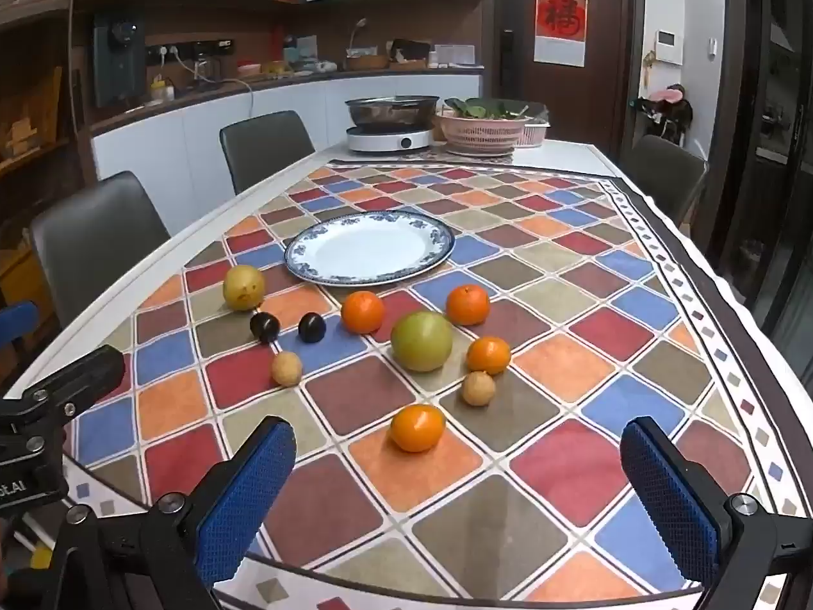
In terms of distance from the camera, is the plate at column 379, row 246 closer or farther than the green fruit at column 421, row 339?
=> farther
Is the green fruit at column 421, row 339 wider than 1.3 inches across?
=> yep
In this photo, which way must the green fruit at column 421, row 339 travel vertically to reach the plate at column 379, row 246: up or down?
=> up
